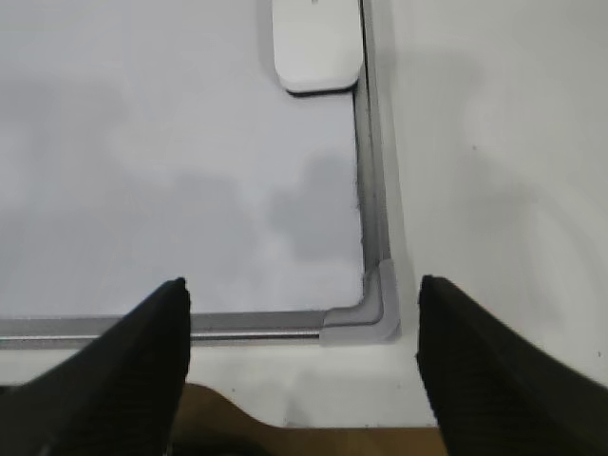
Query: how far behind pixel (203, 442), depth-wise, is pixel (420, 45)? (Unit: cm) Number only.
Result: 9.8
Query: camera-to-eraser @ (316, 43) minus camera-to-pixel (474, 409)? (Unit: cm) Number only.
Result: 23.7
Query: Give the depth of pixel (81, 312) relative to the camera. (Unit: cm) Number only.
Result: 29.5
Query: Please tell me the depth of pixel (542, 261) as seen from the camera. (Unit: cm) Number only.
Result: 30.3
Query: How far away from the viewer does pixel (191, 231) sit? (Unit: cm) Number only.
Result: 31.1
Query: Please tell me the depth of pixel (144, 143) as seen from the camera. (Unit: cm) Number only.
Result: 33.8
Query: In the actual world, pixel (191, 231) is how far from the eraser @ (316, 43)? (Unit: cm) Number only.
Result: 15.6
